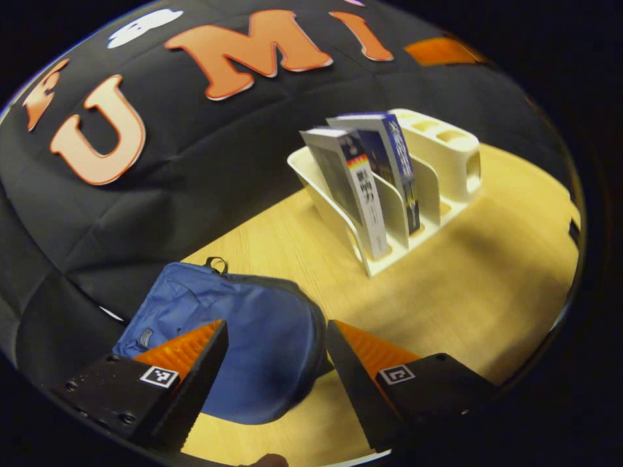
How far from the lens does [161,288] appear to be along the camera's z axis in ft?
1.172

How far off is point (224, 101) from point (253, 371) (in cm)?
61.1

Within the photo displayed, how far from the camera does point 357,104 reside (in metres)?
0.545

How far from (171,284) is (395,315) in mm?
448

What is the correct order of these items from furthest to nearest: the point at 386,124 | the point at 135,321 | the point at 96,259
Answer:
1. the point at 96,259
2. the point at 135,321
3. the point at 386,124

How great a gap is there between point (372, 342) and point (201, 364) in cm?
10.0

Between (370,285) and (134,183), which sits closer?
(370,285)

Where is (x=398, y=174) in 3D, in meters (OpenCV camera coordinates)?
(0.141, -0.104, 0.296)

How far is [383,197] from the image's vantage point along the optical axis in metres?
0.333

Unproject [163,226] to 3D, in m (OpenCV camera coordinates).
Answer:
(-0.469, -0.028, 0.545)

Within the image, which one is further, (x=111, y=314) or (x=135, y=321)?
(x=111, y=314)

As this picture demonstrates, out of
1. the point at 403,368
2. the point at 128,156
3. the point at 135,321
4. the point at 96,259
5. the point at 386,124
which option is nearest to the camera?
the point at 403,368

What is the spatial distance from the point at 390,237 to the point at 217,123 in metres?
0.495

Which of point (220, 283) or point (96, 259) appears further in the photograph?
point (96, 259)

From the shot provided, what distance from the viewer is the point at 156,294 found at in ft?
1.139

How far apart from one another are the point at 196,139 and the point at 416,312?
62.3cm

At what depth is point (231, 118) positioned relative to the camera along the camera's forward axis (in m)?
0.418

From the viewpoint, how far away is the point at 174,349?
0.270 ft

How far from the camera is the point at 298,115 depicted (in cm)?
49.5

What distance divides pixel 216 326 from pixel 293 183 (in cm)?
58.9

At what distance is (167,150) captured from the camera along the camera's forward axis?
0.392 metres

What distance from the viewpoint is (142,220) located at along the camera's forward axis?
1.581 feet

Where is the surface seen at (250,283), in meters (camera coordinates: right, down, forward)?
(-0.101, 0.098, 0.332)
